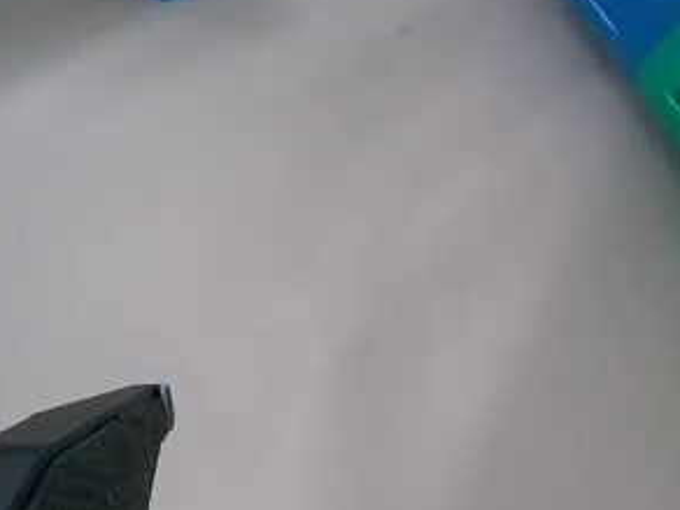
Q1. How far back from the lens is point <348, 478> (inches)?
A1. 7.8 inches.

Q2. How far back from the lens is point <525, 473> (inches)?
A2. 7.6 inches.

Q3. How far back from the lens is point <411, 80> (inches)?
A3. 11.3 inches.

